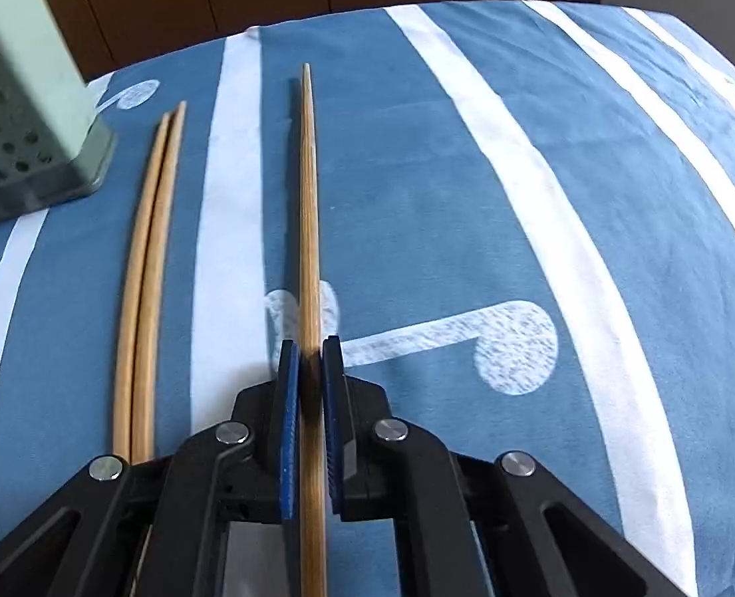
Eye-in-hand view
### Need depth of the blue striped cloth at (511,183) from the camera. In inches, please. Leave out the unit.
6.6

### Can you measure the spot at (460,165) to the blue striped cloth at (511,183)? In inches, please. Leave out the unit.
1.0

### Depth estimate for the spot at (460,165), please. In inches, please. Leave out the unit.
6.9

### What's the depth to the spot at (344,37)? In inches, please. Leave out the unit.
9.6

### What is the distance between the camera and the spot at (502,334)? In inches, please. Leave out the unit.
5.3

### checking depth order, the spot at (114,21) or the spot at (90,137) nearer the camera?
spot at (90,137)

